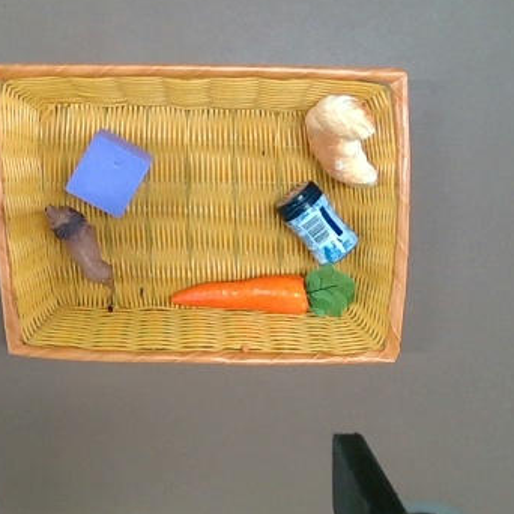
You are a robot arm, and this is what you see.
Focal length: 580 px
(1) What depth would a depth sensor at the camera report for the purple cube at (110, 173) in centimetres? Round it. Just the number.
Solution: 55
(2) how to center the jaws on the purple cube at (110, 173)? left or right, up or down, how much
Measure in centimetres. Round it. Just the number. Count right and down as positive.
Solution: (-7, -7)
